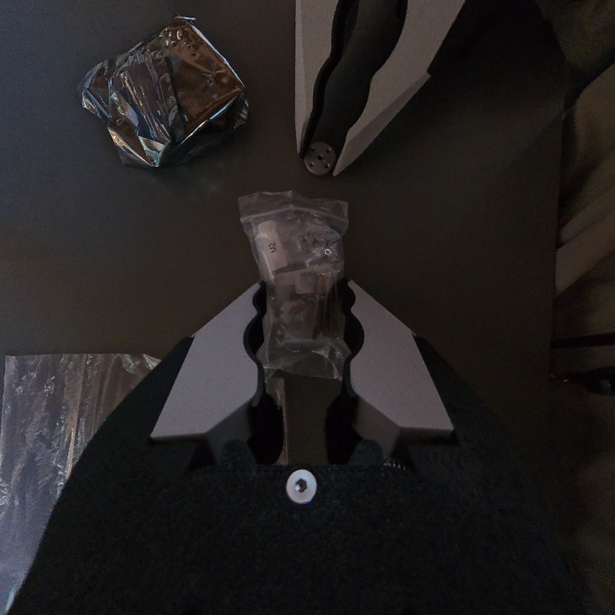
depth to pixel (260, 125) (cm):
16.8
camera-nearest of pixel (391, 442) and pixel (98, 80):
pixel (391, 442)
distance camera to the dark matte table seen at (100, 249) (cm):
16.4
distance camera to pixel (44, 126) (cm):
16.7
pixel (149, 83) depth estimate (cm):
13.2
